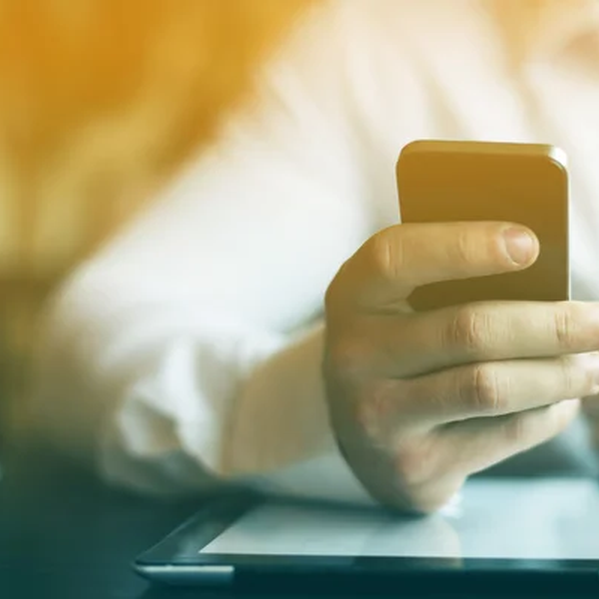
> Tell me the distance from the viewpoint to the tablet screen at (447, 530). Give it in cm. Return JSON.
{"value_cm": 50.6}
> Compute the depth of the smartphone in camera coordinates. Give it in cm. Return JSON.
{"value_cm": 47.2}
> the depth at the tablet computer (cm)? Return JSON.
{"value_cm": 48.9}
> Not the pixel distance, the real one: how far is the tablet screen at (447, 530) from the smartphone at (490, 199) (cm)? Return JSON.
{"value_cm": 12.0}
> Give the depth of pixel (210, 390) relative to the camera. Give it in cm. Return JSON.
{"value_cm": 62.8}
> Along the viewing direction, how far away is pixel (539, 217) (cm)? Return JSON.
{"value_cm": 47.0}
> Of pixel (478, 364) and pixel (580, 454), which lies nearer to the camera? Return JSON.
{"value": "pixel (478, 364)"}
